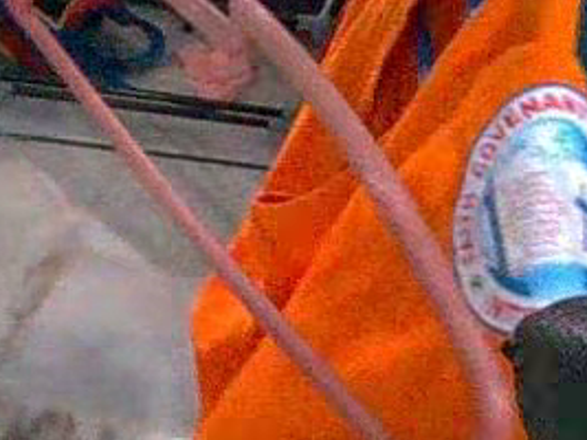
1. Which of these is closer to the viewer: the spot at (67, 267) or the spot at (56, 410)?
Closer: the spot at (56, 410)
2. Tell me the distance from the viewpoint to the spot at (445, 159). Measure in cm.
Maybe 28.1 cm.
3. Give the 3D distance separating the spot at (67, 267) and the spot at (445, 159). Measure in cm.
The distance is about 96.0 cm.
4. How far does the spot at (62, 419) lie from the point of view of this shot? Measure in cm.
Estimated at 97.5 cm.
